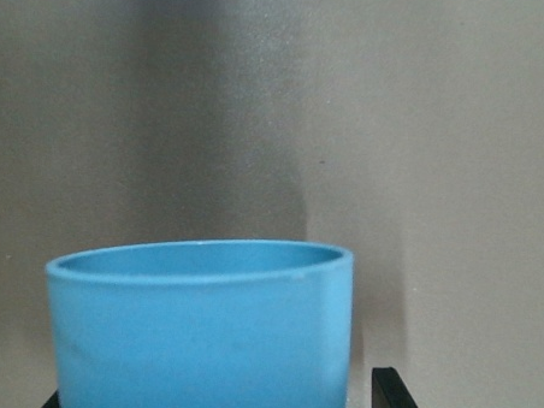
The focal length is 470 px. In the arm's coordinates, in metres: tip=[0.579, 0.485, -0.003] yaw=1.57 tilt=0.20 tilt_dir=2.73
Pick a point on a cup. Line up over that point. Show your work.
Cup: pixel (199, 371)
Spot straight below the gripper: (235, 384)
Error right in the picture ≈ -0.008 m
Error up in the picture ≈ 0.023 m
Picture right, in the arm's axes = (cos(yaw), sin(yaw)) = (cos(1.57), sin(1.57)) = (0.001, 1.000)
Picture up, in the arm's axes = (-sin(yaw), cos(yaw)) = (-1.000, 0.001)
Move = error right * picture right + error up * picture up = -0.008 * (0.001, 1.000) + 0.023 * (-1.000, 0.001) = (-0.023, -0.008) m
Target = tip + move = (0.579, 0.485) + (-0.023, -0.008) = (0.556, 0.477) m
Distance to move = sqrt((-0.023)^2 + (-0.008)^2) = 0.024 m
Lined up to begin with (within 0.02 m)? 0.024 >= 0.02, so no
